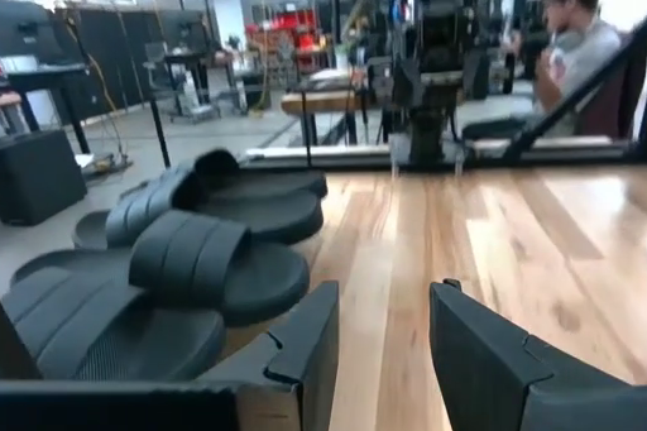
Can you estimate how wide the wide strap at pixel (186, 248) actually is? 68 mm.
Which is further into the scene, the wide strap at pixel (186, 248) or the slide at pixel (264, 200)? The slide.
